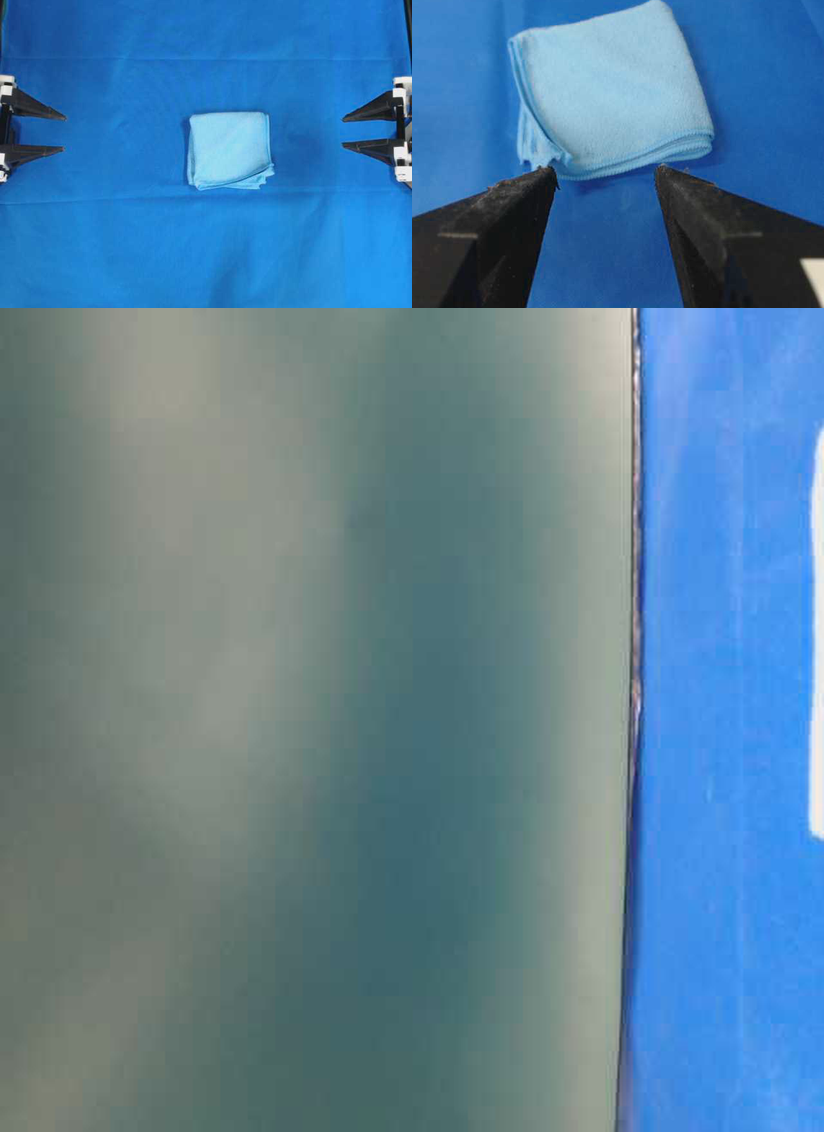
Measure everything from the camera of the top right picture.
- the towel seen at [611, 87] depth (from camera) (inches): 14.9
- camera-to-spot at [741, 117] distance (inches): 14.6
- viewer distance to the spot at [807, 204] (inches): 12.9
- the towel seen at [611, 87] / the spot at [792, 162] distance (inches): 5.9
- the spot at [428, 201] vs the spot at [487, 10] closest: spot at [428, 201]
- estimated depth of the spot at [692, 41] (inches): 16.6
- Euclidean distance the spot at [741, 117] to the spot at [487, 10] (inches): 10.7
- measured depth of the spot at [792, 162] (inches): 13.6
